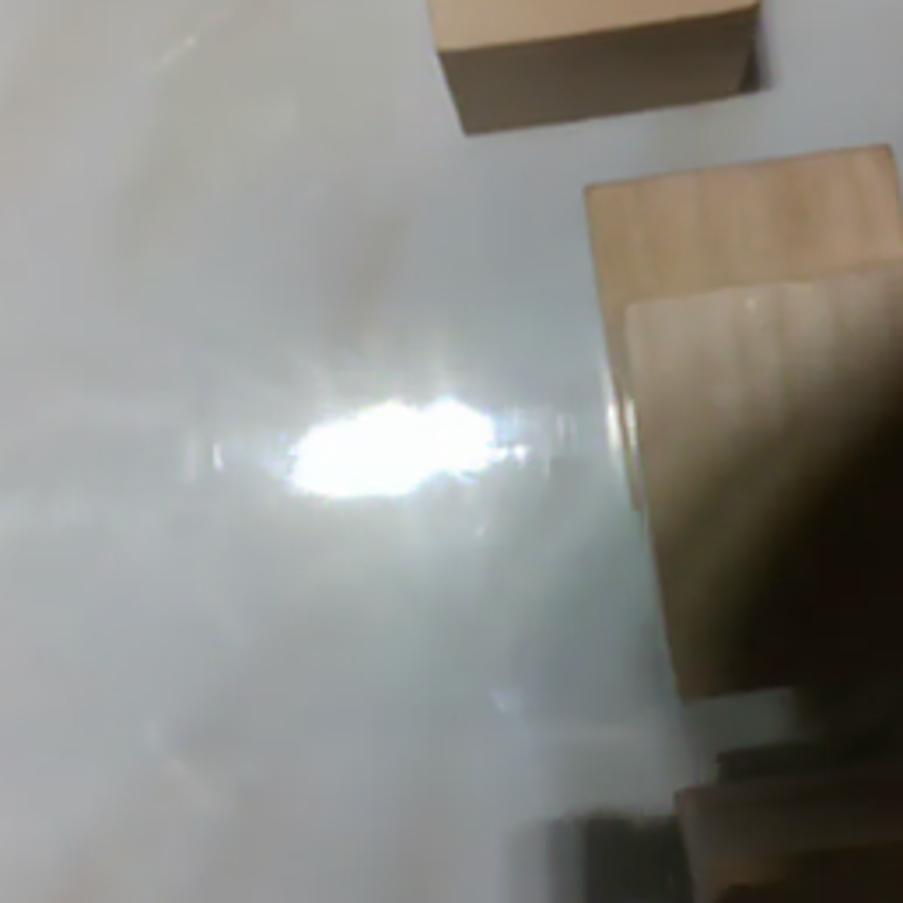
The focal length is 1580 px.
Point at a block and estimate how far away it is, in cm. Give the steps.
Location: (593, 12)
Edges: (435, 28), (757, 28)
Apparent span = 757 - 435 = 322 px
Actual span: about 5.0 cm
Distance from the camera = focal length * actual span / apparent span = 1580 * 5.0 / 322 = 24.5 cm
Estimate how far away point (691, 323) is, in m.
0.20
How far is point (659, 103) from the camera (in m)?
0.28
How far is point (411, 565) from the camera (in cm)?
28.6
